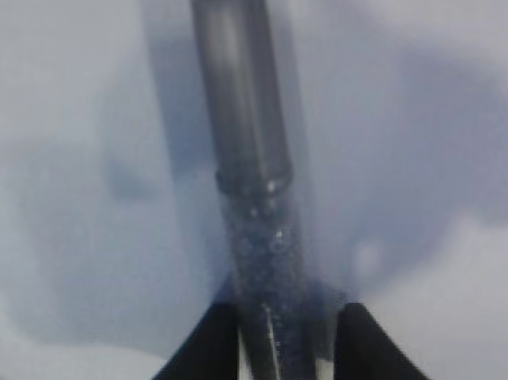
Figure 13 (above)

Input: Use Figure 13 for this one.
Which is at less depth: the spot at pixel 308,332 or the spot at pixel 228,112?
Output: spot at pixel 228,112
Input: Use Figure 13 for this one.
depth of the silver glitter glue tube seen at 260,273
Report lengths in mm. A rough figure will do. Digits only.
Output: 101
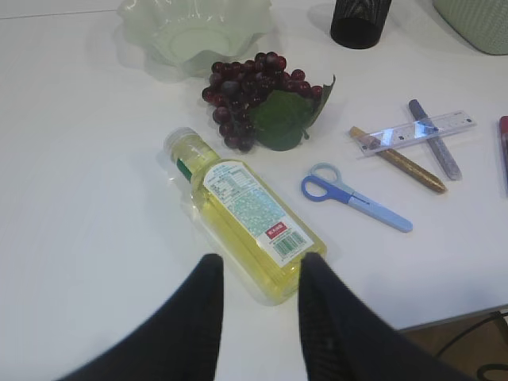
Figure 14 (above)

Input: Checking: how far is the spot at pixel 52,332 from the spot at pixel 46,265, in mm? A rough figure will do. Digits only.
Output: 65
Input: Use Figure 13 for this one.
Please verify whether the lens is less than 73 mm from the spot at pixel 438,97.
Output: nope
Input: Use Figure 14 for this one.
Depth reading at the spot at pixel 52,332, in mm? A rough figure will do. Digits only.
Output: 336
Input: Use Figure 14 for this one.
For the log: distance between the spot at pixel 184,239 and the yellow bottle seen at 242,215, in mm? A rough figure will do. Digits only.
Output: 86
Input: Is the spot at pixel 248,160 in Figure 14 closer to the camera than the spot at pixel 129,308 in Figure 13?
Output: nope
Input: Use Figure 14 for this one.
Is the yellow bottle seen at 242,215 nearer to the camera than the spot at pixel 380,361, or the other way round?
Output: spot at pixel 380,361
